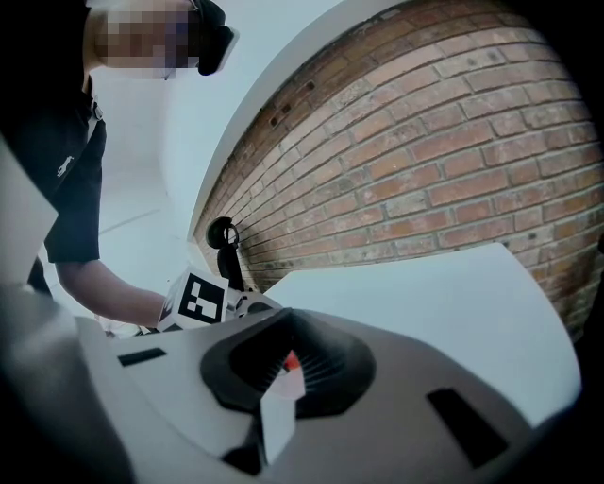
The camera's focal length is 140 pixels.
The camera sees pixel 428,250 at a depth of 311mm.
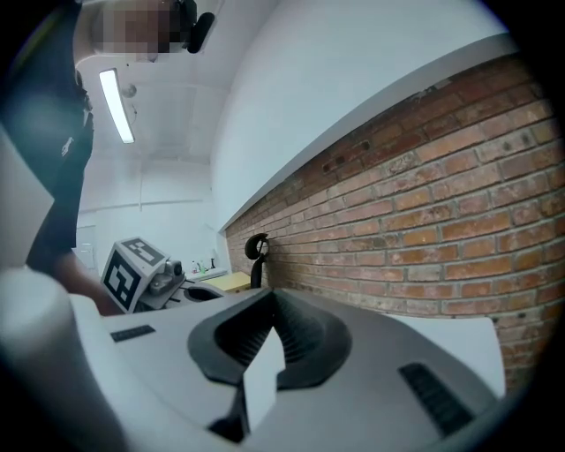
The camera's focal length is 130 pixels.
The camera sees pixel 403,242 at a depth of 322mm.
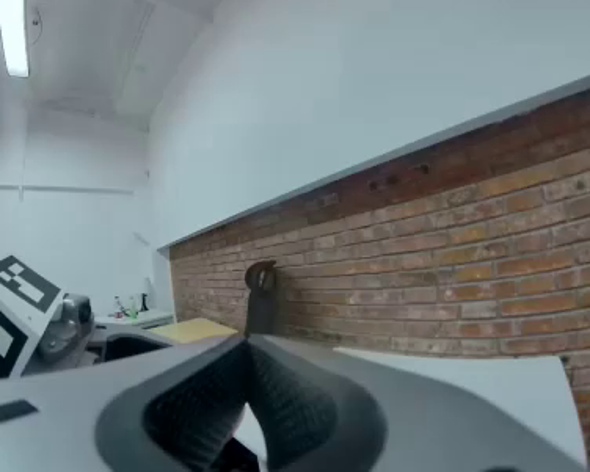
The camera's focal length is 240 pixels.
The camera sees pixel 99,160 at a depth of 1803mm.
